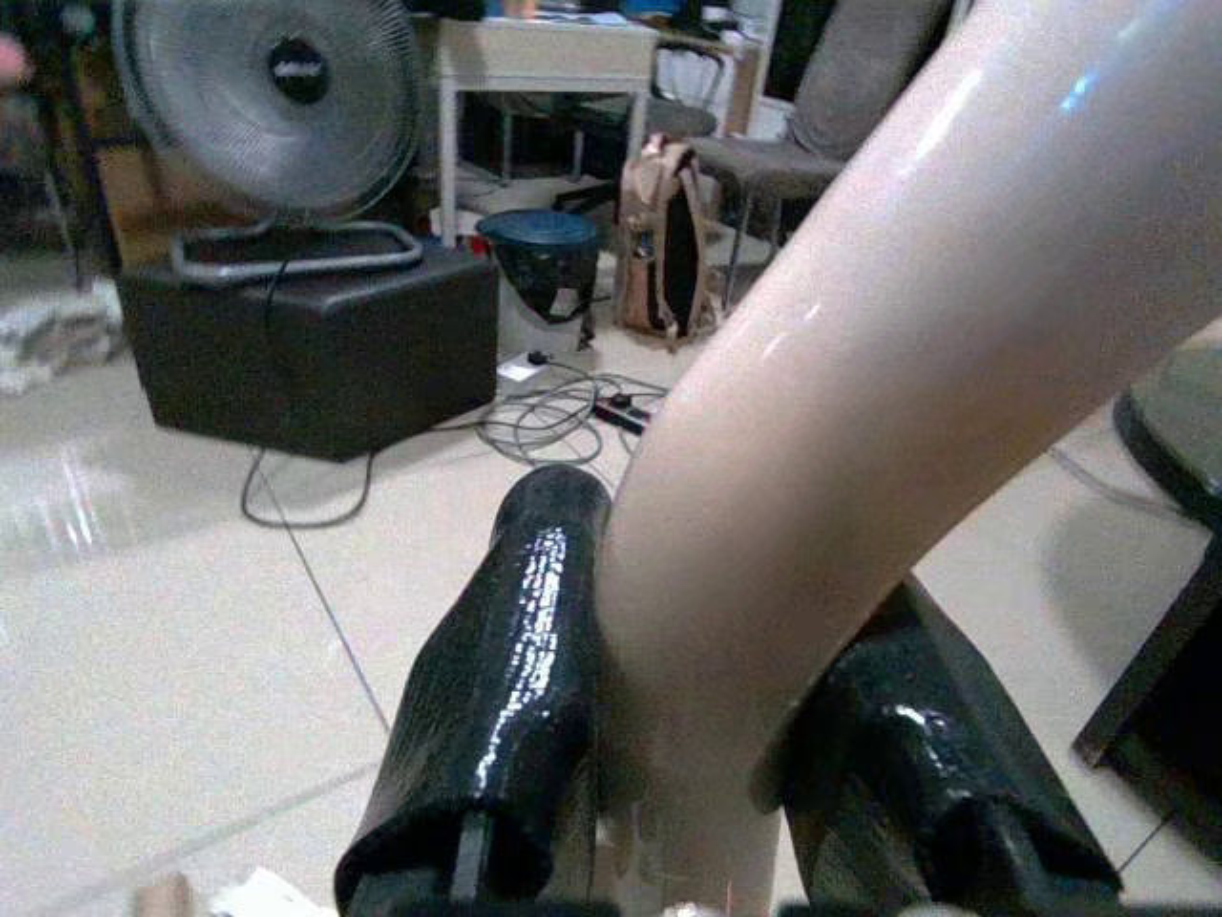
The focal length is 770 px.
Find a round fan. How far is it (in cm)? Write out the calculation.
Position in the image: (268, 86)
Edges: (154, 141), (414, 139)
Size in the image = √((414 - 154)² + (141 - 139)²) = 260 px
Actual size ≈ 35.1 cm
Distance from the camera = focal length · actual size / size in the image = 770 · 35.1 / 260 = 104.0 cm
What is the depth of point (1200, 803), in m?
0.86
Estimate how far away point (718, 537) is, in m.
0.06
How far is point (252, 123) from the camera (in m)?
1.05
